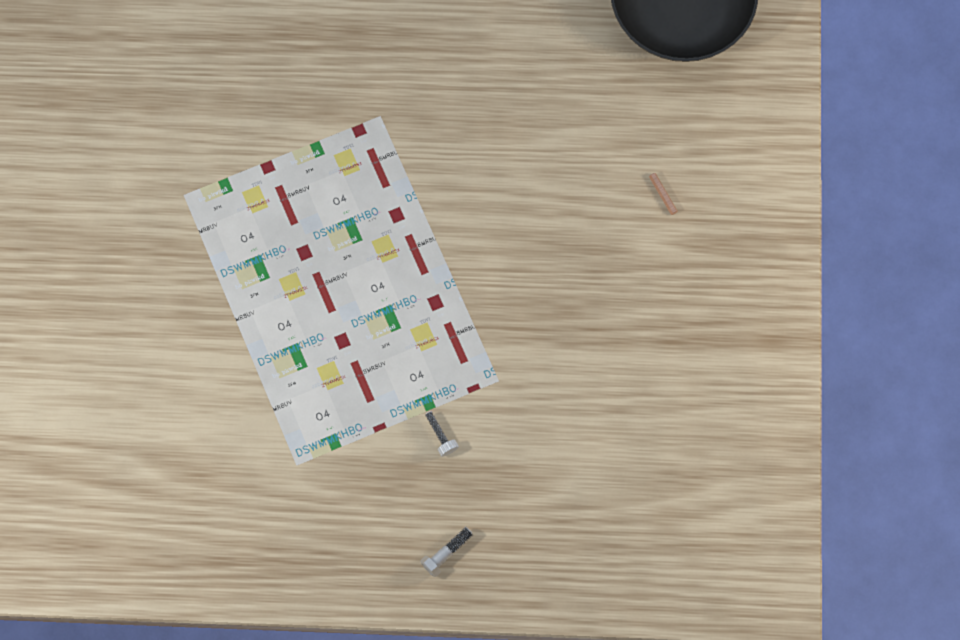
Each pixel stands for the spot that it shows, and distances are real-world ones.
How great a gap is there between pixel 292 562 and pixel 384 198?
371 millimetres

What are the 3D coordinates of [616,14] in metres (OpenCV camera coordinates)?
(0.135, -0.302, 2.329)

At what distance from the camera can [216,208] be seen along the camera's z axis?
2315mm

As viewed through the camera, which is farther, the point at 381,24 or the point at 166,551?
the point at 381,24

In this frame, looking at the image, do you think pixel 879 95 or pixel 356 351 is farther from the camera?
pixel 879 95

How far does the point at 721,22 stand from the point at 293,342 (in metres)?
0.537

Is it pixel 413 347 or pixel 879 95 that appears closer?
pixel 413 347

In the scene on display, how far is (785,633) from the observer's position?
2194 mm

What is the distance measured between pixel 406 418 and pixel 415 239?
18.1cm

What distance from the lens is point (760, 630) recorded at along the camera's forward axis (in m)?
2.195

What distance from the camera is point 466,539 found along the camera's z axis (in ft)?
7.250

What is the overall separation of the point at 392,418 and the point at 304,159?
279mm

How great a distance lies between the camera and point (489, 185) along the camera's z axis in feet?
7.612

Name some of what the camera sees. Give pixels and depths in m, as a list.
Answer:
- bolt (445, 552): 2.202 m

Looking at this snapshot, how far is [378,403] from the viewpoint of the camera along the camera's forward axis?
225.8 cm

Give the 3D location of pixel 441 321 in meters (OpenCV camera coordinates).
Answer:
(-0.037, 0.001, 2.281)

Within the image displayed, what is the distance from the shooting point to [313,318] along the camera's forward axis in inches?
89.86

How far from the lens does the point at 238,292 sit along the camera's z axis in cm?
229.0
